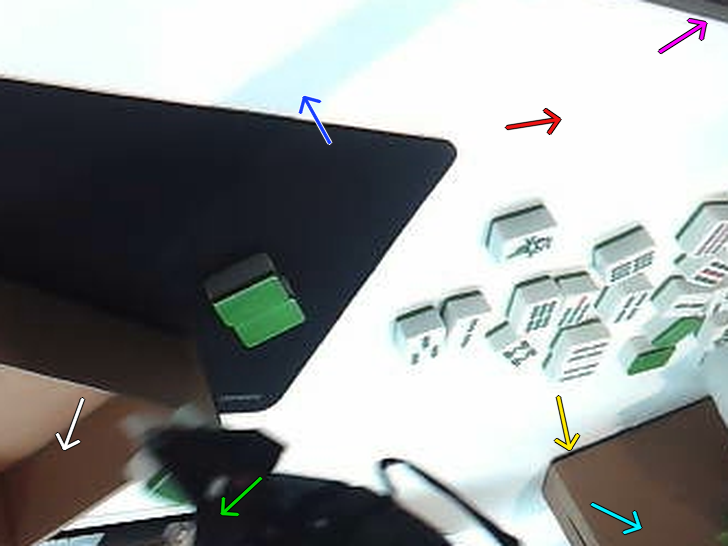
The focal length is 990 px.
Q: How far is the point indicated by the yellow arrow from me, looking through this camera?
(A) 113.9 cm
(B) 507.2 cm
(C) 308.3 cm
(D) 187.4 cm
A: A
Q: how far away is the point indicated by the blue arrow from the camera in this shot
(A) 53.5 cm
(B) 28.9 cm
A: A
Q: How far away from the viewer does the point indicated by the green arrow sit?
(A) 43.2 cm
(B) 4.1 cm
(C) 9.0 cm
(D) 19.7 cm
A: A
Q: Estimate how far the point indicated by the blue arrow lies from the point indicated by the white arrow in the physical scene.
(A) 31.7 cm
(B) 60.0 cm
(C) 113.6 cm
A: A
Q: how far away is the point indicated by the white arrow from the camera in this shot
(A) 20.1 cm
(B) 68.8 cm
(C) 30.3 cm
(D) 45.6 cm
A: B
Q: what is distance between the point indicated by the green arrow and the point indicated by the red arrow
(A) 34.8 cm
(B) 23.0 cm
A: A
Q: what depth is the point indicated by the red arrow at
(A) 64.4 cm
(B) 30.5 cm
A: A
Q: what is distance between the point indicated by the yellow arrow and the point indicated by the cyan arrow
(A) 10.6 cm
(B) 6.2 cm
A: A
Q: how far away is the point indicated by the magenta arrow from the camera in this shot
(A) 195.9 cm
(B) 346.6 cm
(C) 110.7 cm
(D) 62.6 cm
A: D
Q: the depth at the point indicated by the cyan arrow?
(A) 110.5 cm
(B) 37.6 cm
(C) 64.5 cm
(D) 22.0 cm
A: A
